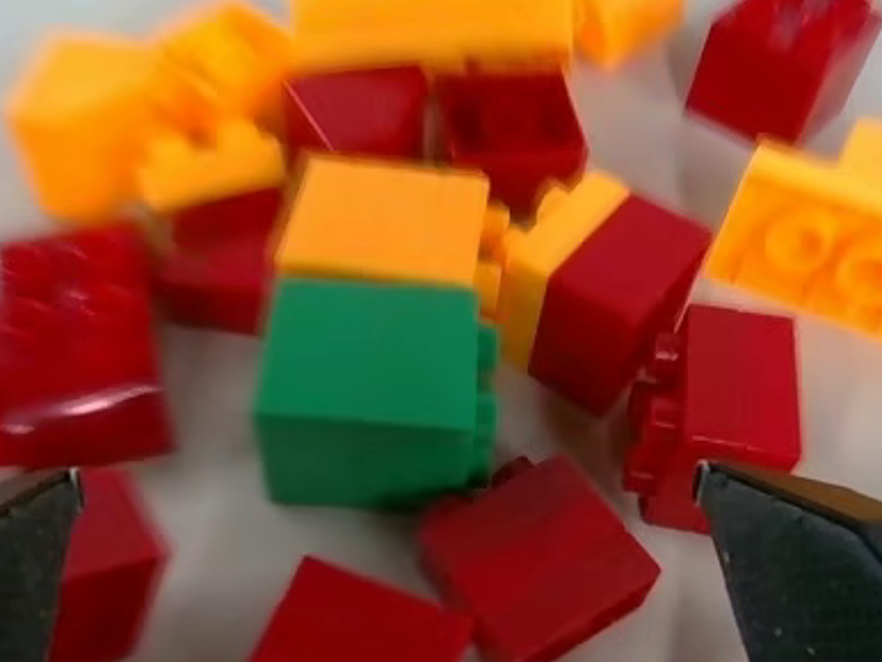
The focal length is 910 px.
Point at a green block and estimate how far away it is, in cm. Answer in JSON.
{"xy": [375, 402], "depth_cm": 14.3}
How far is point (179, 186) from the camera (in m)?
0.182
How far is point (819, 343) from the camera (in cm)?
18.4
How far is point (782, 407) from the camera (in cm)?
14.9
